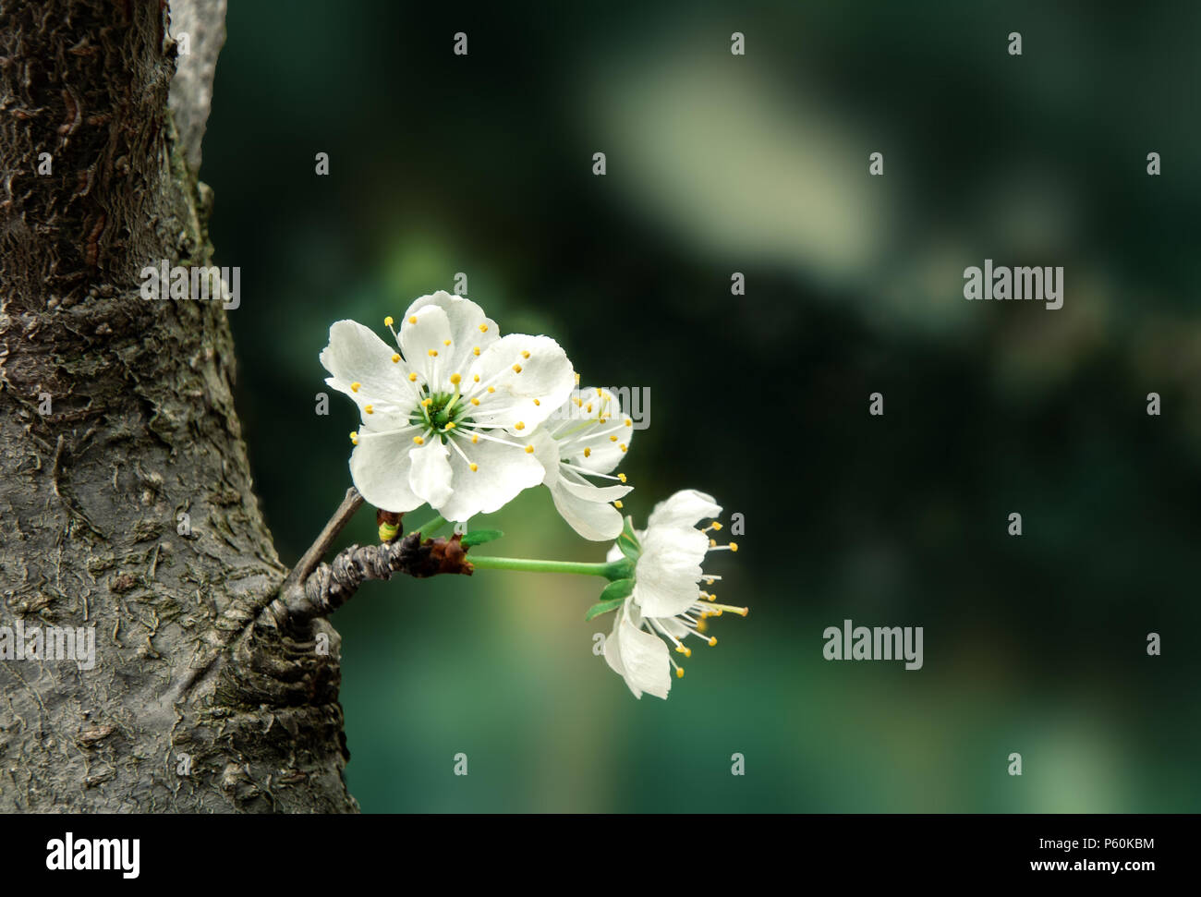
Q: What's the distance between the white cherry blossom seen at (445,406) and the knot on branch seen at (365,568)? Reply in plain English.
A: The knot on branch seen at (365,568) lies at a distance from the white cherry blossom seen at (445,406) of about 21 millimeters.
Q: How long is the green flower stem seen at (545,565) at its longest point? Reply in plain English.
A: The overall length of the green flower stem seen at (545,565) works out to 16 millimeters.
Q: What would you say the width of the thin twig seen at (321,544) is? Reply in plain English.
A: Measured across, the thin twig seen at (321,544) comes to 2 millimeters.
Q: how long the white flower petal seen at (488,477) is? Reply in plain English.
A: The estimated length of the white flower petal seen at (488,477) is 12 millimeters.
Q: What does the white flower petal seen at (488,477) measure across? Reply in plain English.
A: From the image, the width of the white flower petal seen at (488,477) is estimated at 8 millimeters.
